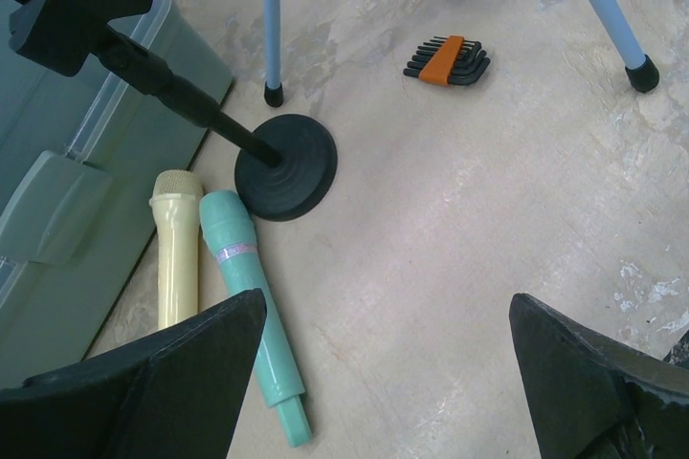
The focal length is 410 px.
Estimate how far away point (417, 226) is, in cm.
35.7
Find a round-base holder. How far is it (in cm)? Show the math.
Location: (281, 190)
Endpoints: (254, 214), (317, 121)
Size in pixels = sqrt((317 - 254)^2 + (214 - 121)^2) = 112 px
Real size ≈ 10.8 cm
Depth = focal length * real size / size in pixels = 410 * 10.8 / 112 = 39.5 cm
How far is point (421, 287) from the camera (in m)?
0.34
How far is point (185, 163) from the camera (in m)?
0.44
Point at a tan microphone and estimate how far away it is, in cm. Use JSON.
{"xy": [177, 186], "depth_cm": 39.8}
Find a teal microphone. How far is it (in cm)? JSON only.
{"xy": [228, 227], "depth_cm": 37.2}
